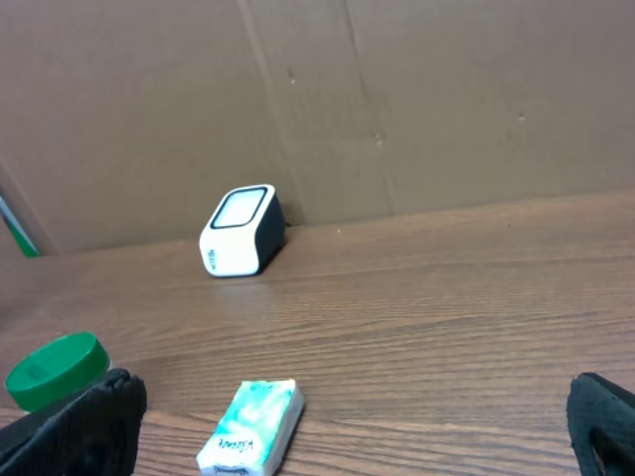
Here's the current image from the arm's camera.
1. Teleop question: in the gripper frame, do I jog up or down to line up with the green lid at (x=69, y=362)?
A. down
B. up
A.
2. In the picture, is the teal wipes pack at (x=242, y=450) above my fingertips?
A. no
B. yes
A.
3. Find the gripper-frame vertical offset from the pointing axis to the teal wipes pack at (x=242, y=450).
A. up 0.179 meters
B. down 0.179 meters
B.
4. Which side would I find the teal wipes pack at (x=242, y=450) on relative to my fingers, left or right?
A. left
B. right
A.
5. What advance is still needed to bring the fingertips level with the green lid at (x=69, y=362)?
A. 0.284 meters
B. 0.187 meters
B.
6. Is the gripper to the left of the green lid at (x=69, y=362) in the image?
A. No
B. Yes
A.
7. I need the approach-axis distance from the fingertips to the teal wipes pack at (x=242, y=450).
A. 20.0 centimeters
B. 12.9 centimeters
B.
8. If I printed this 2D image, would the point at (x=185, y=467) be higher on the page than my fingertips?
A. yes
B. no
B.
